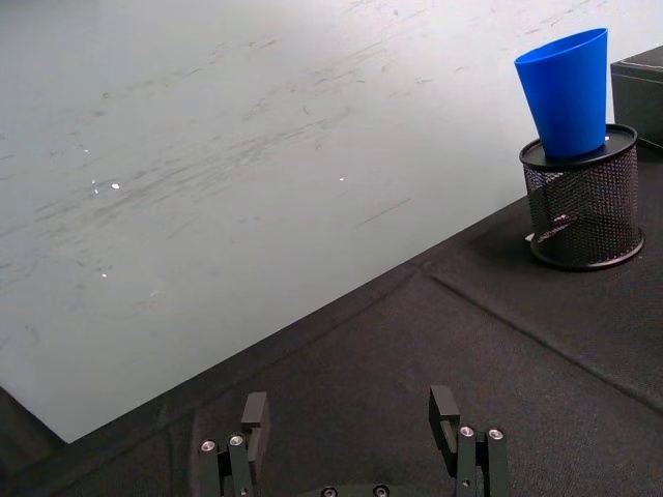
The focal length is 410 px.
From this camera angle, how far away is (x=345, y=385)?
0.337 meters

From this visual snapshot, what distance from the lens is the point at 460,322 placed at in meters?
0.350

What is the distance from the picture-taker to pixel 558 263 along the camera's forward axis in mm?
359

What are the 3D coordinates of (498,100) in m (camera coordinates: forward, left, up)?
(0.750, -0.306, 0.261)

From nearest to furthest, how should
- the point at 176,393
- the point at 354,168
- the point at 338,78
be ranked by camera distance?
1. the point at 176,393
2. the point at 338,78
3. the point at 354,168

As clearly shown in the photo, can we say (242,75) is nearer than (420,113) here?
Yes

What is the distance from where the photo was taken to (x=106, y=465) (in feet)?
1.173

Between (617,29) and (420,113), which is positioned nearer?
(420,113)

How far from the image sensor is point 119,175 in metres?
0.603

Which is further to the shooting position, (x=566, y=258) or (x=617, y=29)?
(x=617, y=29)

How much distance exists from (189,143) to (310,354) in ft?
1.296

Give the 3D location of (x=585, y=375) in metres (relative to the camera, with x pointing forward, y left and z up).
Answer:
(0.262, -0.164, -0.087)

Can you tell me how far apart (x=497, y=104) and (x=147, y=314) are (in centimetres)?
72.5

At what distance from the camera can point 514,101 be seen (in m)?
0.761

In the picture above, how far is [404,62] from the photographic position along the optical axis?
67.5 centimetres

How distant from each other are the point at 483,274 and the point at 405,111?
0.401m

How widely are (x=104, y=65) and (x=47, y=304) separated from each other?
0.371m

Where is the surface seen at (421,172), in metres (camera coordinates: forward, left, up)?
(0.749, -0.161, 0.128)

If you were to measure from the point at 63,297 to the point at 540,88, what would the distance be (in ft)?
2.276

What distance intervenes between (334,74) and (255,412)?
58.8 cm

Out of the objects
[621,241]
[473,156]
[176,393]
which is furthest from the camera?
[473,156]

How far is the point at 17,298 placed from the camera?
0.613 meters

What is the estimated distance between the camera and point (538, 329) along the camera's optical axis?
0.311 metres
